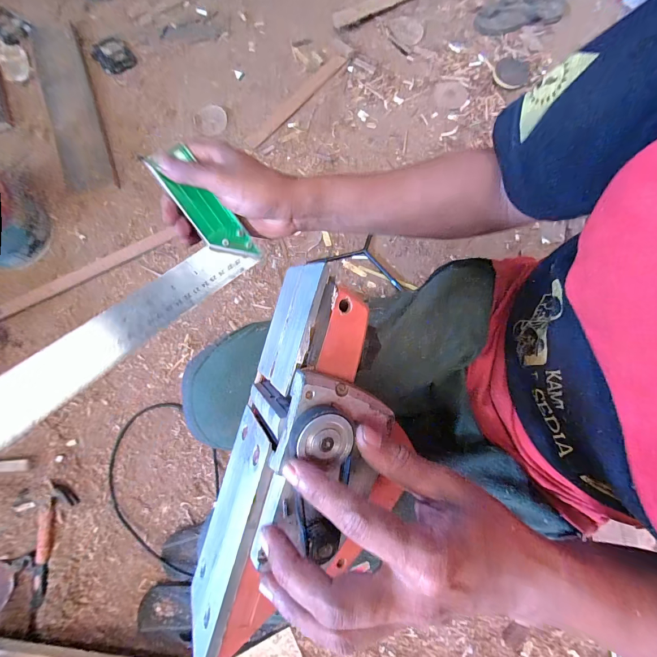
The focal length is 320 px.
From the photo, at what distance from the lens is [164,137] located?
83.3cm

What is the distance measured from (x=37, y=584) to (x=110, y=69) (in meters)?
1.257

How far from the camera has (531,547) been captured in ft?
0.599

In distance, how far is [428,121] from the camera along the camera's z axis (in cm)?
88.1

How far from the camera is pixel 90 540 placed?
2.132 feet

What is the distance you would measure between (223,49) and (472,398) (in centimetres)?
115.6

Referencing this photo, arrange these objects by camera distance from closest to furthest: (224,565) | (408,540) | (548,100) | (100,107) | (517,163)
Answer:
(408,540), (224,565), (548,100), (517,163), (100,107)

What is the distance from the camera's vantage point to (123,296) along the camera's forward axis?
2.490 feet

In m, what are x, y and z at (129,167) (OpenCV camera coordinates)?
(-0.511, -0.413, 0.821)

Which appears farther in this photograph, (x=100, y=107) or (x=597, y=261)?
(x=100, y=107)

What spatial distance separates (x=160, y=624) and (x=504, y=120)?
934mm

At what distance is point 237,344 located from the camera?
1.115 feet

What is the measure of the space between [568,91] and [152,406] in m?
0.816

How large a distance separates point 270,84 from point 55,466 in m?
1.077

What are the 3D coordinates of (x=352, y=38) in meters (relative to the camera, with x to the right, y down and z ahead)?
(0.069, -0.835, 0.922)

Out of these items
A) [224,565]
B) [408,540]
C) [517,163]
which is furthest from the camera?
[517,163]

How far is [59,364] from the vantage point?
27.7 cm

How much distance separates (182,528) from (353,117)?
1067 mm

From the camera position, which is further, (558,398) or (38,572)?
(38,572)

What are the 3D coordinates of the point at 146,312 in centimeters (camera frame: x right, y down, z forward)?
(-16.7, -1.4, 29.4)

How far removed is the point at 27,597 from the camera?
0.612m

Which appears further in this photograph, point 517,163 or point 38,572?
point 38,572

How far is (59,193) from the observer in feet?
2.651
